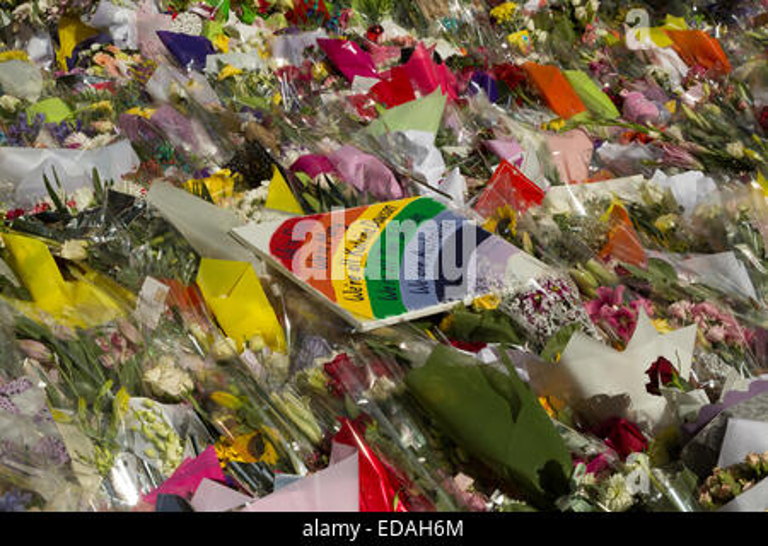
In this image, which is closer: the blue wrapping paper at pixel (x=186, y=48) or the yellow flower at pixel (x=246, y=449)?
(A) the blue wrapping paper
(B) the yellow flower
B
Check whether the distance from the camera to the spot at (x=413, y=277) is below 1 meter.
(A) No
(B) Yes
A
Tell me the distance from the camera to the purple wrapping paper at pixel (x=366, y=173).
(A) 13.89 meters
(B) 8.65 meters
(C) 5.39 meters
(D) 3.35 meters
D
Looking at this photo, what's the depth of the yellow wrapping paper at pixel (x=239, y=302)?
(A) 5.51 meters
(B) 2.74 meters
B
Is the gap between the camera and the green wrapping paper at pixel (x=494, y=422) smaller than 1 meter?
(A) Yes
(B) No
B
